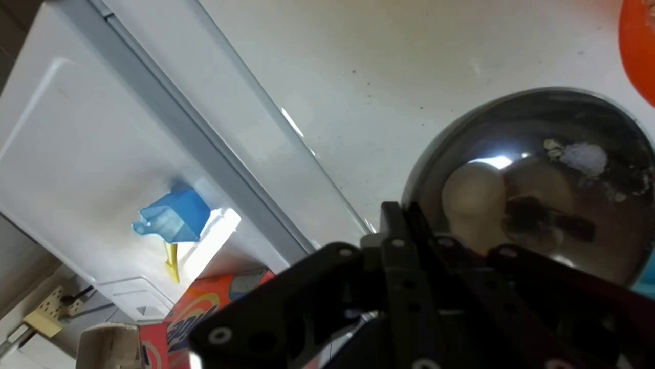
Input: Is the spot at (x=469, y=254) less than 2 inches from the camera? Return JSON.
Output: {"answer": false}
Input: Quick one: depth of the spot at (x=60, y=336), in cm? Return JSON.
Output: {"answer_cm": 106.3}
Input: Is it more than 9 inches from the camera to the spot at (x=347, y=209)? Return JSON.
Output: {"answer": true}
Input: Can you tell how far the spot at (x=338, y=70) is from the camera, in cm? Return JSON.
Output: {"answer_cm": 29.0}
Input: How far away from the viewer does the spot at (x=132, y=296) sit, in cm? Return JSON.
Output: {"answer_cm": 92.3}
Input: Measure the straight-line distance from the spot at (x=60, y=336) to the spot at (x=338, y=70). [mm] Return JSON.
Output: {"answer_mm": 1205}
